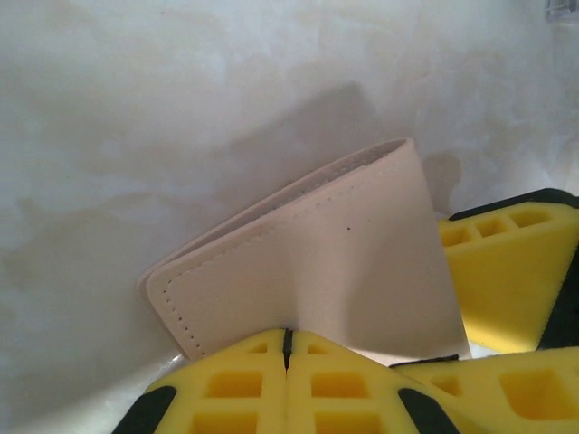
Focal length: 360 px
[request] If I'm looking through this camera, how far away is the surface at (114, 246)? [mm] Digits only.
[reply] 83
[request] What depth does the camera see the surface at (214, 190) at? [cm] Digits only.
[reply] 9.3
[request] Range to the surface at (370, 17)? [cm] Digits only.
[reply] 10.7
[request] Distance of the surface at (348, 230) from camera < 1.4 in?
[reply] nope
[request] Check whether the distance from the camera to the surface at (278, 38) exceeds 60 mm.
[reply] yep
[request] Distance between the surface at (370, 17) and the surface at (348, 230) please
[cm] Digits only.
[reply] 6.7
